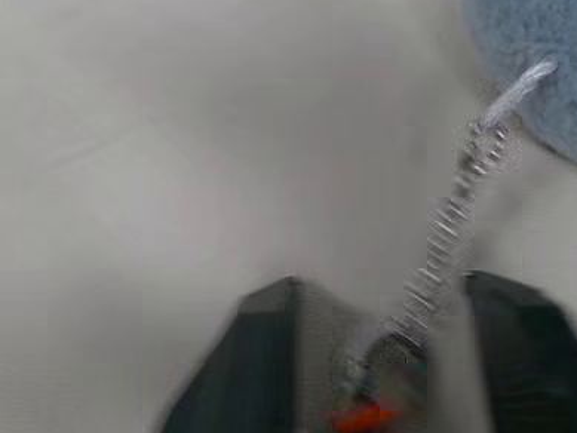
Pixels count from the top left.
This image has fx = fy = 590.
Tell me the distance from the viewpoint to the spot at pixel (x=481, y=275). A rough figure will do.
0.09 m

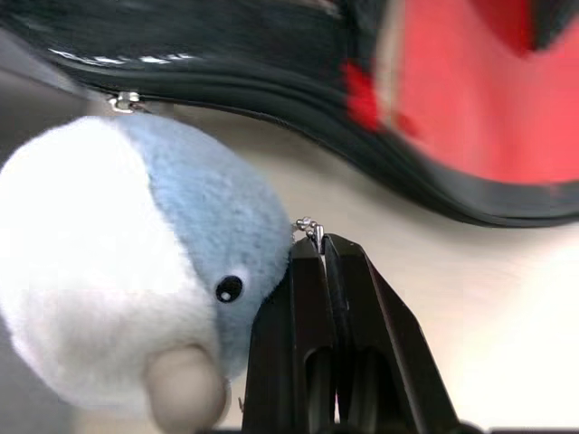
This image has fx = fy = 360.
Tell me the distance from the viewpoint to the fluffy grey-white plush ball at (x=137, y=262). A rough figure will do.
0.07 m

